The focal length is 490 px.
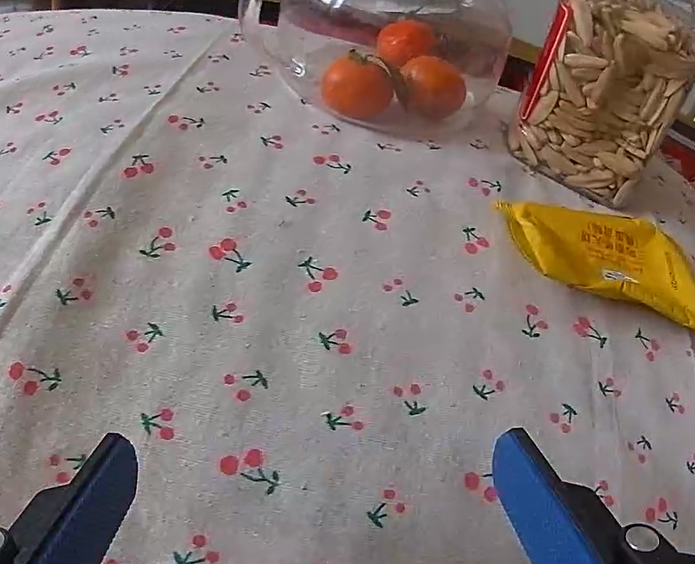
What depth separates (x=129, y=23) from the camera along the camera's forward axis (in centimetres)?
30.3

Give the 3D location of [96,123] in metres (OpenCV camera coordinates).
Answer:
(-0.129, -0.085, 0.224)

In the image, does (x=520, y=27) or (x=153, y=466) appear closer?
(x=153, y=466)

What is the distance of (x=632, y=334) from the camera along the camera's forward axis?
20.4 cm

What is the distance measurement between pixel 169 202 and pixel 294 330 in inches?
3.23

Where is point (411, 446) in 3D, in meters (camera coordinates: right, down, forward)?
(0.022, 0.054, 0.155)

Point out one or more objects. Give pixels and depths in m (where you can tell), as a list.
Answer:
- table (166, 259): 0.183 m
- glass teapot (382, 19)

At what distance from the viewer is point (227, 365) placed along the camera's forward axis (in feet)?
0.53

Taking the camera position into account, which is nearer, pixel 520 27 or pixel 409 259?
pixel 409 259

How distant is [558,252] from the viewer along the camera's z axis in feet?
0.68

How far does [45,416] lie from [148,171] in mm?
122

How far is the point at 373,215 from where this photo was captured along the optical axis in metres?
0.22

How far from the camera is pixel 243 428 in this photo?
148mm

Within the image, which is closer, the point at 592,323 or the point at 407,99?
the point at 592,323

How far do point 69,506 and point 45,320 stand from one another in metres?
0.10

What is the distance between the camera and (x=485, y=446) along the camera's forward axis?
159 mm

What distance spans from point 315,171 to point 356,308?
79 mm

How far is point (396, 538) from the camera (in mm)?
135
